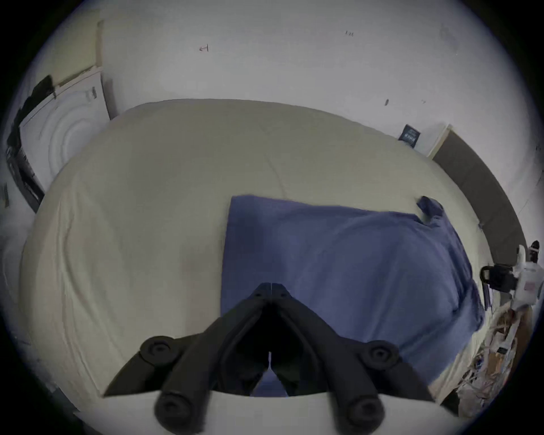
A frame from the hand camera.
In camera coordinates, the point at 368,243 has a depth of 21.5 cm.
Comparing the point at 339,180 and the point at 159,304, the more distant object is the point at 339,180.
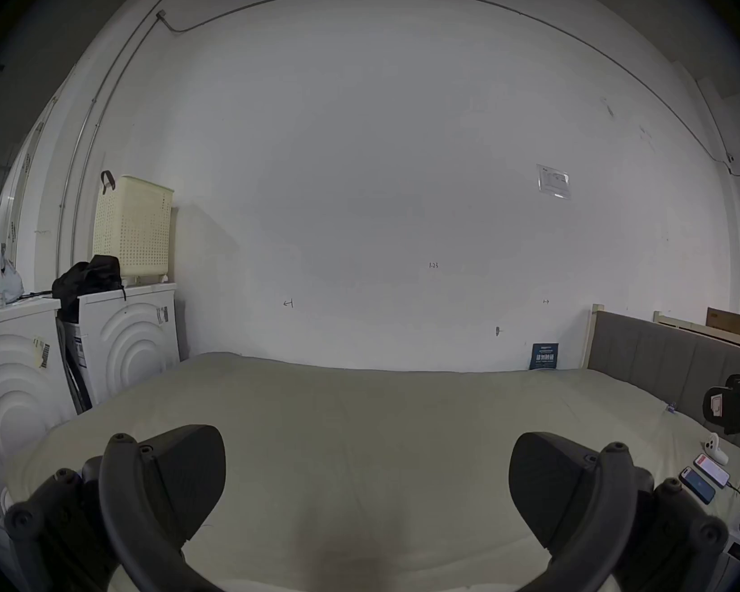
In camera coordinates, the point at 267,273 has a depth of 109.2 cm.
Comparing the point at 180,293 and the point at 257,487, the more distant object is the point at 180,293.
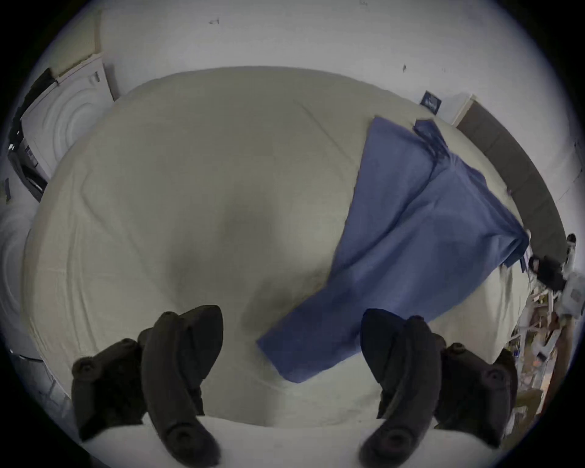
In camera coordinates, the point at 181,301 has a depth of 10.1 cm.
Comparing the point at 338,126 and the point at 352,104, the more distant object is the point at 352,104.
